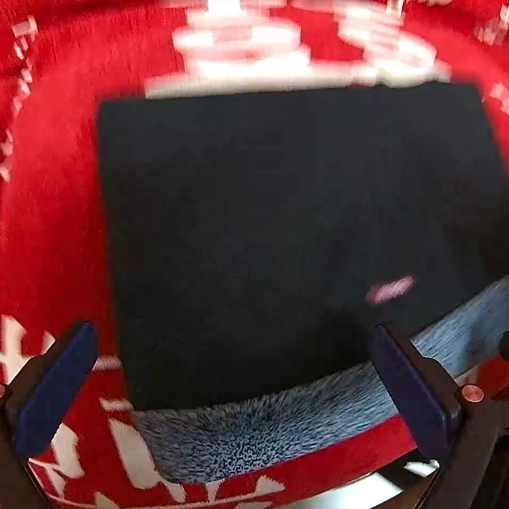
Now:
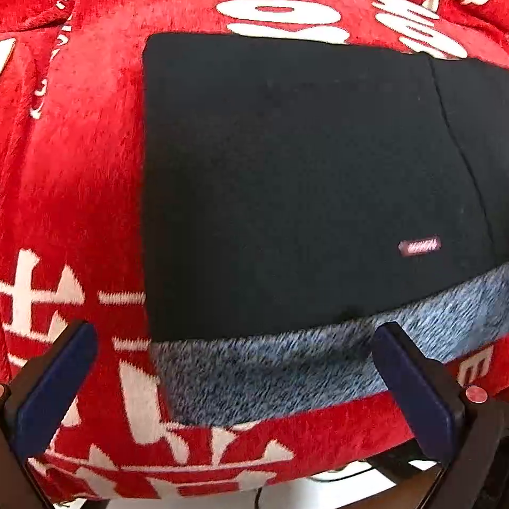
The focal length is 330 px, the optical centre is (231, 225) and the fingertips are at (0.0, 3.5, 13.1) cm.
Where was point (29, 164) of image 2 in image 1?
[3, 229]
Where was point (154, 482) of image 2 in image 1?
out of view
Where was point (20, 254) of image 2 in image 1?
[4, 321]
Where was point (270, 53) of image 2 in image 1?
[223, 108]
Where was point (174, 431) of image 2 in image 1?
[167, 480]
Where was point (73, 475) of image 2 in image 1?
out of view
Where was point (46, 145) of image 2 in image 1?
[17, 208]
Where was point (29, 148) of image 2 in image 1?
[2, 211]
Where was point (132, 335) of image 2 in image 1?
[117, 396]
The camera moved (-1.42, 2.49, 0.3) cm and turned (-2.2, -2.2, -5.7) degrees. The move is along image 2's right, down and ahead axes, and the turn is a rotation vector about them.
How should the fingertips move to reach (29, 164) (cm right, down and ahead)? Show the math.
In image 1: (3, 229)
Lens distortion: too large to triangulate
Estimated depth ≈ 21.7 cm
Right of the camera ≈ -15.5 cm
Down from the camera ≈ -4.7 cm
From the fingertips = (right, down, depth) - fingertips = (-15.5, -4.7, 21.7) - (0.0, 3.5, 13.1) = (-15.5, -8.2, 8.6) cm
Would the fingertips close on that exact spot? no
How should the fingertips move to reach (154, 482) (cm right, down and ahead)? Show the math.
In image 1: out of view, so can't triangulate
Estimated depth ≈ 16.5 cm
Right of the camera ≈ -5.1 cm
Down from the camera ≈ 17.0 cm
From the fingertips = (right, down, depth) - fingertips = (-5.1, 17.0, 16.5) - (0.0, 3.5, 13.1) = (-5.1, 13.5, 3.4) cm
Would the fingertips close on that exact spot? no
